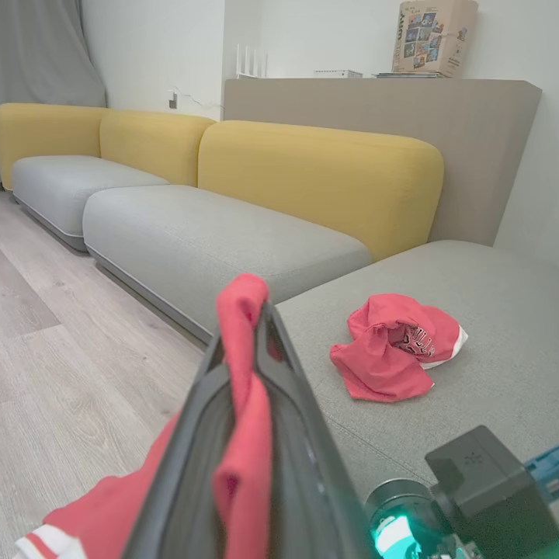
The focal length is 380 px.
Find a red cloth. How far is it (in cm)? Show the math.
Pixel: (406, 335)
Opposite edges: (348, 319), (430, 377)
Size in pixels = sqrt((430 - 348)**2 + (377 - 319)**2) = 100 px
Real size ~ 14.2 cm
Distance from the camera = focal length * real size / size in pixels = 380 * 14.2 / 100 = 54.0 cm
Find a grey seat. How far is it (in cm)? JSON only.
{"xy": [175, 235], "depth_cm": 120.6}
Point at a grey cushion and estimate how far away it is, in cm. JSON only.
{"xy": [520, 383], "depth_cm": 56.4}
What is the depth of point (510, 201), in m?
1.42
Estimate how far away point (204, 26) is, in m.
2.21
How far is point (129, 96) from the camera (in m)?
2.94
